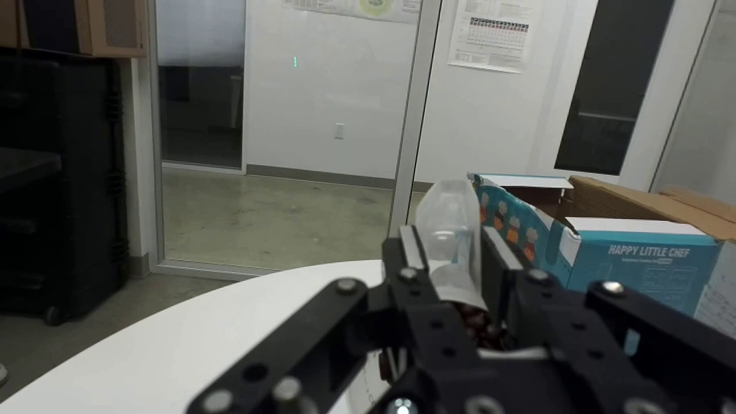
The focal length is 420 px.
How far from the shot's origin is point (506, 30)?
104.75 inches

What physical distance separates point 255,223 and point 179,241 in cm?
39.7

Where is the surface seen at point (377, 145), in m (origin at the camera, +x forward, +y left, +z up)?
(2.119, -0.051, 0.308)

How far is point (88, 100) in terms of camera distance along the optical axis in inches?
53.75

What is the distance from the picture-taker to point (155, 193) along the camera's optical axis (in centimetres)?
174.9

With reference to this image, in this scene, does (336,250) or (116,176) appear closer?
(116,176)

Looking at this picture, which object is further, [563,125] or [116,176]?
[563,125]

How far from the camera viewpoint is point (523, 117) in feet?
9.309

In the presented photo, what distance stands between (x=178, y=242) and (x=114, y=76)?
2.751 feet

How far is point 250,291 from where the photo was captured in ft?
1.694

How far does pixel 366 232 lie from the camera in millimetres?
2170

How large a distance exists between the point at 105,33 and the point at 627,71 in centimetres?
280.2

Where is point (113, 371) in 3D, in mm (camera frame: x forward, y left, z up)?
(383, 230, -150)

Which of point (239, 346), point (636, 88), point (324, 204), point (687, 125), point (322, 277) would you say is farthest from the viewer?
point (636, 88)

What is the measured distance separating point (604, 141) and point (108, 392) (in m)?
3.079

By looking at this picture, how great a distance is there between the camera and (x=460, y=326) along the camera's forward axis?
3.81 inches

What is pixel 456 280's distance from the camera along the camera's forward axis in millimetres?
159

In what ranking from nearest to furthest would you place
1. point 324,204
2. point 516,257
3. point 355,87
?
1. point 516,257
2. point 355,87
3. point 324,204

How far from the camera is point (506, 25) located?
2653 mm

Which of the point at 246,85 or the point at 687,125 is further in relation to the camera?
the point at 246,85

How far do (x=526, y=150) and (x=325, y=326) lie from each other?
120.08 inches

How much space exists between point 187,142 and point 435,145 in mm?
1597

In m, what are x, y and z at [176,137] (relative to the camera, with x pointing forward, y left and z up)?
(2.364, 1.066, 0.392)
